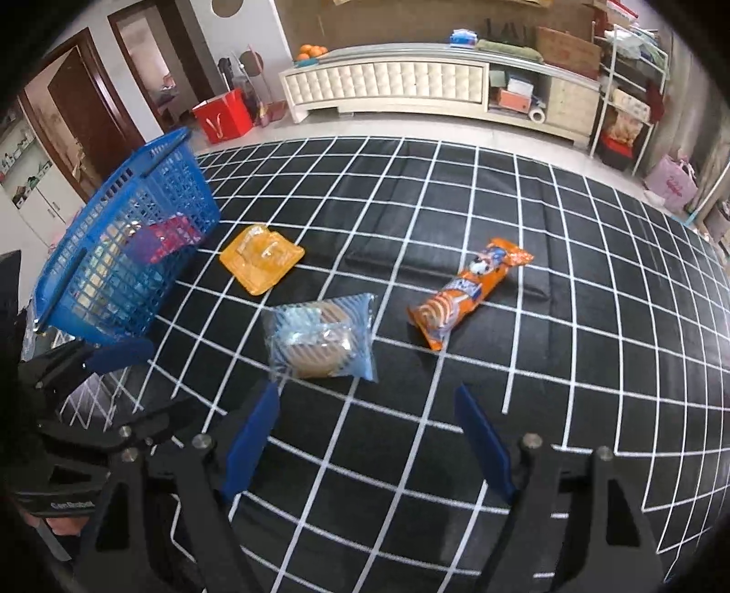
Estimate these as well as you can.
> Say how far the point at x=285, y=414 is from the point at x=545, y=105. (in cm) Answer in a sentence.
They're about 157 cm apart.
> Which is at less depth: the point at x=527, y=387 or the point at x=263, y=137? Tell me briefly.
The point at x=527, y=387, by the look of it.
> What depth would a depth sensor at the camera report for the point at x=370, y=151? (in cm) Tell me briefly.
Approximately 32 cm.
